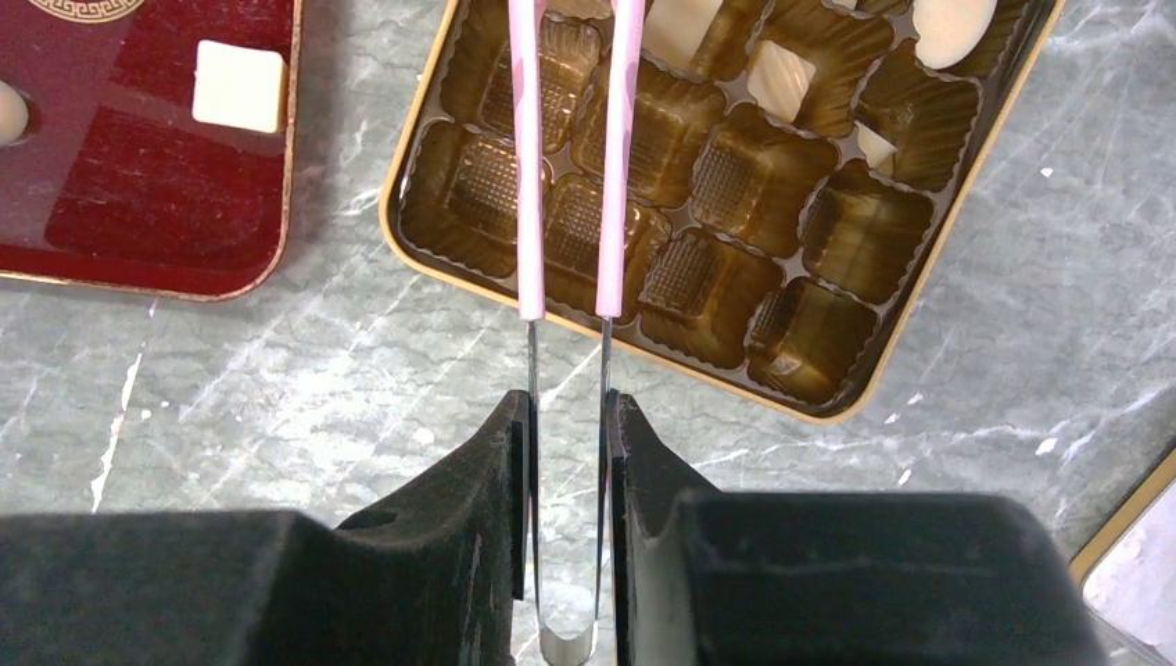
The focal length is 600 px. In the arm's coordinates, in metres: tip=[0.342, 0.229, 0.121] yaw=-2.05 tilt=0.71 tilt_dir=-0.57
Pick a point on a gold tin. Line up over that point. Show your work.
Gold tin: pixel (415, 257)
Where the gripper would land: (565, 332)
Gap right in the image ≈ -0.048 m
Gap up in the image ≈ 0.034 m
Image right, in the arm's axes = (cos(yaw), sin(yaw)) = (cos(-2.05), sin(-2.05)) = (-0.461, -0.887)
Image up, in the arm's axes = (-sin(yaw), cos(yaw)) = (0.887, -0.461)
Move = gap right × image right + gap up × image up = -0.048 × (-0.461, -0.887) + 0.034 × (0.887, -0.461) = (0.052, 0.027) m
Goal = tip + move = (0.342, 0.229) + (0.052, 0.027) = (0.394, 0.256) m
Length of the move = √(0.052² + 0.027²) = 0.059 m
Lined up before the move (within 0.02 m)? 0.059 ≥ 0.02, so no
